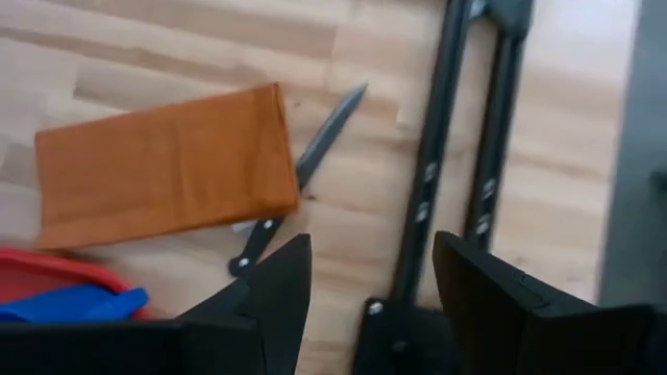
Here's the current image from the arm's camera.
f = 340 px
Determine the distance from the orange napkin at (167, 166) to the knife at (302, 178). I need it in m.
0.124 m.
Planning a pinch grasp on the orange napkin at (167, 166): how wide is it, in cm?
11.7 cm.
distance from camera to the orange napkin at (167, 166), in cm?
30.6 cm.
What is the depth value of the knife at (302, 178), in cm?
31.3 cm.
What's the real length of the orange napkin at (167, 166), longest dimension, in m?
0.234 m.
